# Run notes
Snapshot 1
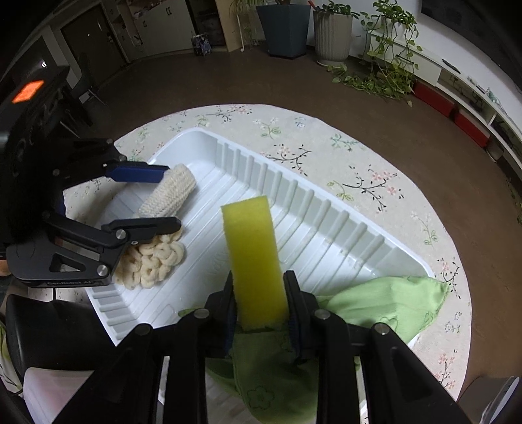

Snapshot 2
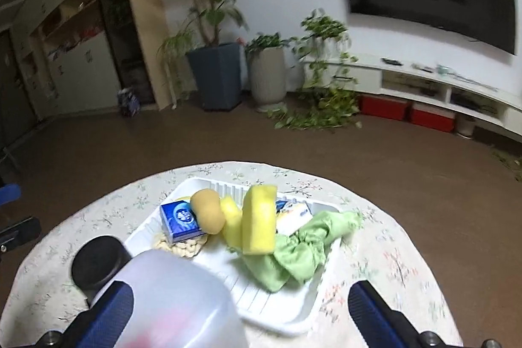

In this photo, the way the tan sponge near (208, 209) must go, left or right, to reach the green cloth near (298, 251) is right.
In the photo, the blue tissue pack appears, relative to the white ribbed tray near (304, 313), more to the left.
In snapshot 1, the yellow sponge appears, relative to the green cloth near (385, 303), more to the left.
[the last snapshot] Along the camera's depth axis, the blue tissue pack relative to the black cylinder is farther.
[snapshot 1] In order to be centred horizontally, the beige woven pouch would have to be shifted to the right.
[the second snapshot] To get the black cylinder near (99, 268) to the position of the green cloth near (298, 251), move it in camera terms 8 inches right, 0 inches up and 3 inches forward.
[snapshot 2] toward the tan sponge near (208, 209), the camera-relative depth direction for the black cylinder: farther
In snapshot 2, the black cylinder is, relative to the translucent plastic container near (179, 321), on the left.
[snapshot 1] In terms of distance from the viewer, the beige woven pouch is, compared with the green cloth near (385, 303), farther.
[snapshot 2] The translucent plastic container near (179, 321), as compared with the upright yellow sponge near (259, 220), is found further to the left in the image.
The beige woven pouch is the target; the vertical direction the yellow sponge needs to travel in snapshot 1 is up.
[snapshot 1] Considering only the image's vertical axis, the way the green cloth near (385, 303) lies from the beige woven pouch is down.
